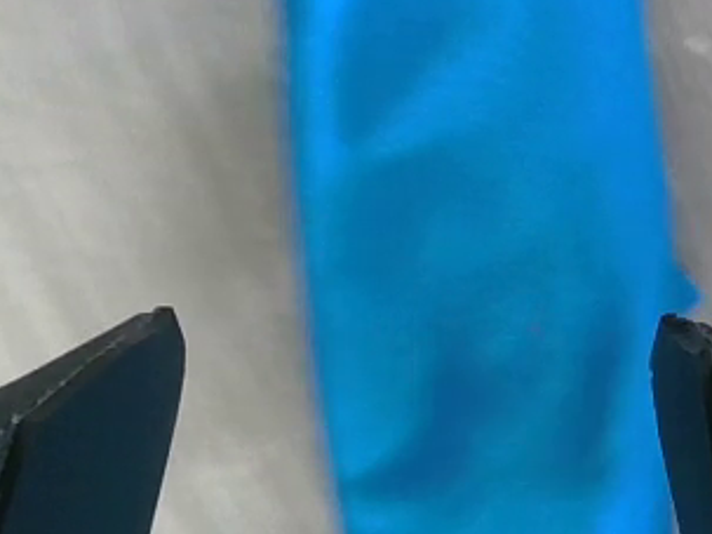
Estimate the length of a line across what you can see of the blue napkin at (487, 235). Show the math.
Physical size ≈ 7.6 cm
Opposite edges: (303, 256), (667, 216)
Size in the image = sqrt((667 - 303)^2 + (256 - 216)^2) = 366 px
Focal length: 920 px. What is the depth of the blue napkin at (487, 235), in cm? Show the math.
Distance = focal length * physical size / size in the image = 920 * 7.6 / 366 = 19.1 cm
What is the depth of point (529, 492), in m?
0.20
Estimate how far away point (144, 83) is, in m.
0.18
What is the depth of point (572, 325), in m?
0.19
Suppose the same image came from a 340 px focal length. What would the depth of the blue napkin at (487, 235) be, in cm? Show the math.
Distance = focal length * physical size / size in the image = 340 * 7.6 / 366 = 7.1 cm
